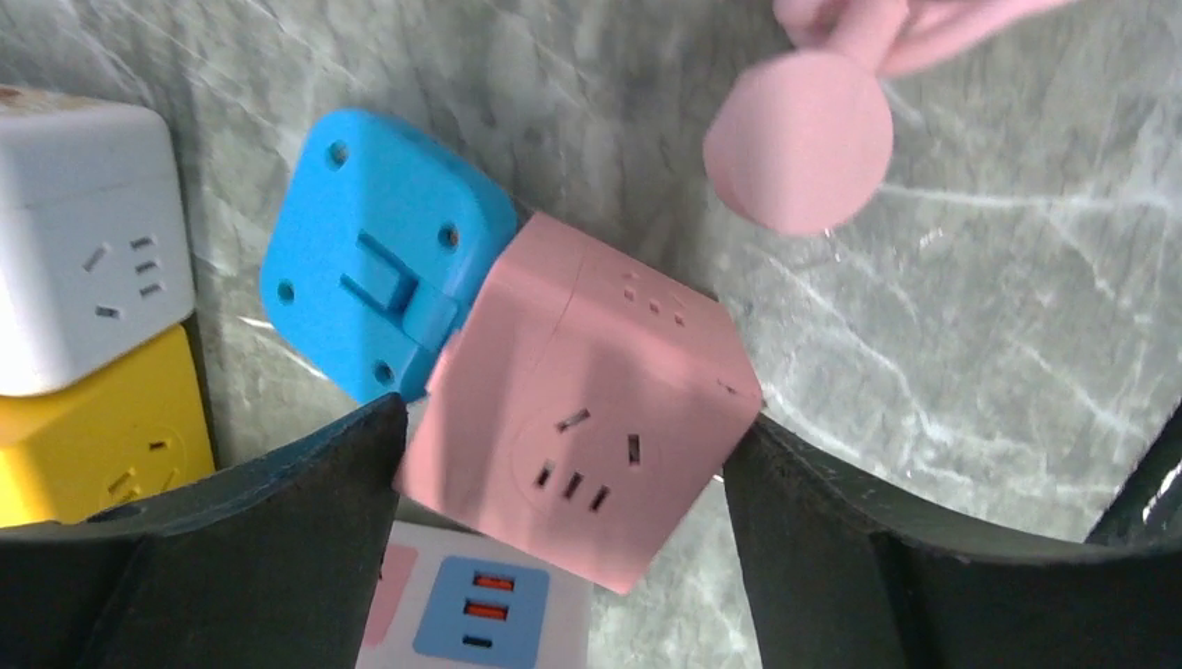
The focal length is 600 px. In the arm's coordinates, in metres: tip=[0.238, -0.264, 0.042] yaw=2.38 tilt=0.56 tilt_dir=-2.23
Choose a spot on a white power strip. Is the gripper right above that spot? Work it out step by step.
White power strip: at (96, 268)
Spot straight below the gripper: (564, 408)
Error right in the picture ≈ -0.107 m
Error up in the picture ≈ 0.035 m
Picture right, in the arm's axes = (cos(yaw), sin(yaw)) = (cos(2.38), sin(2.38)) = (-0.724, 0.690)
Picture up, in the arm's axes = (-sin(yaw), cos(yaw)) = (-0.690, -0.724)
Move = error right × picture right + error up × picture up = -0.107 × (-0.724, 0.690) + 0.035 × (-0.690, -0.724) = (0.053, -0.099) m
Goal = tip + move = (0.238, -0.264) + (0.053, -0.099) = (0.291, -0.363) m
Length of the move = √(0.053² + (-0.099)²) = 0.112 m
Lined up (within 0.02 m)? 0.112 ≥ 0.02, so no
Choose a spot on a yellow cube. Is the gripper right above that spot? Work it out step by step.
Yellow cube: at (105, 442)
Spot straight below the gripper: (564, 408)
Error right in the picture ≈ -0.111 m
Error up in the picture ≈ -0.007 m
Picture right, in the arm's axes = (cos(yaw), sin(yaw)) = (cos(2.38), sin(2.38)) = (-0.724, 0.690)
Picture up, in the arm's axes = (-sin(yaw), cos(yaw)) = (-0.690, -0.724)
Move = error right × picture right + error up × picture up = -0.111 × (-0.724, 0.690) + (-0.007) × (-0.690, -0.724) = (0.085, -0.072) m
Goal = tip + move = (0.238, -0.264) + (0.085, -0.072) = (0.323, -0.336) m
Length of the move = √(0.085² + (-0.072)²) = 0.111 m
Lined up (within 0.02 m)? 0.111 ≥ 0.02, so no
